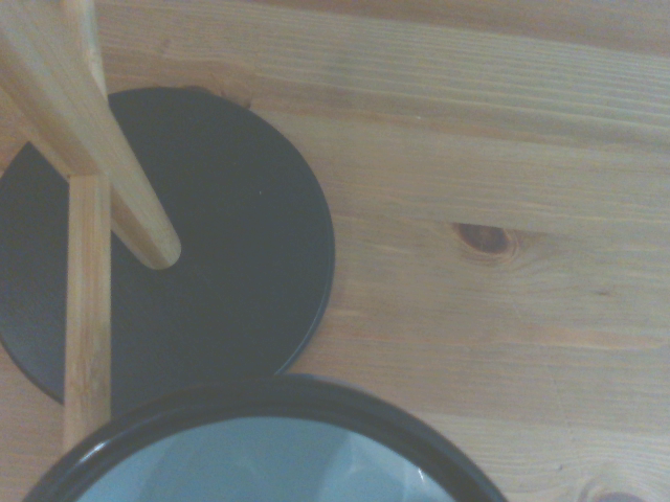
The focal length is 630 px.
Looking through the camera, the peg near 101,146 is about 162 mm away.
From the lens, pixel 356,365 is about 293 mm away.
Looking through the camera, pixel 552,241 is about 315 mm away.
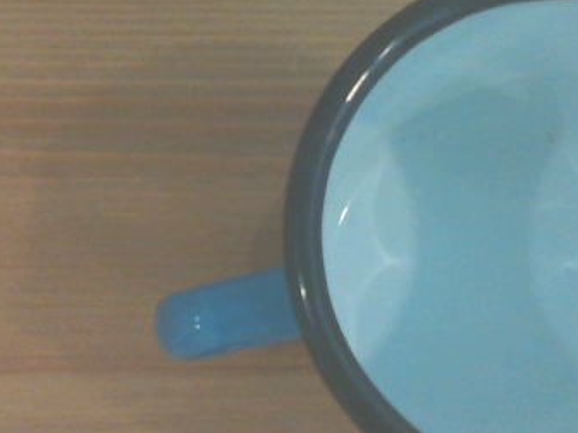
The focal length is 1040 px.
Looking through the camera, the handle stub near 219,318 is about 189 mm away.
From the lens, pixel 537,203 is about 238 mm away.
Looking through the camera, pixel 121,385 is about 237 mm away.
